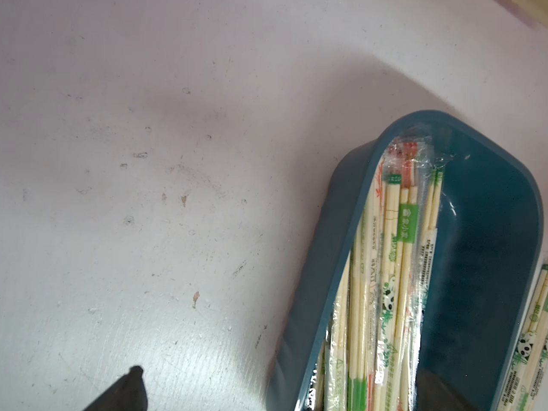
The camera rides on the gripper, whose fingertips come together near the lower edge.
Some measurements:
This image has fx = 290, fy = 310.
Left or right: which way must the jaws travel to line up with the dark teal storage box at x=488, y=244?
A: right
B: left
A
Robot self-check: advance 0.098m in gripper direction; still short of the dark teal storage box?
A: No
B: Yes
B
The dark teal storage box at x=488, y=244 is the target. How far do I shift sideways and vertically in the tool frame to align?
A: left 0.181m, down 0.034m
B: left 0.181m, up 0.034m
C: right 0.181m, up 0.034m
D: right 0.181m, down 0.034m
D
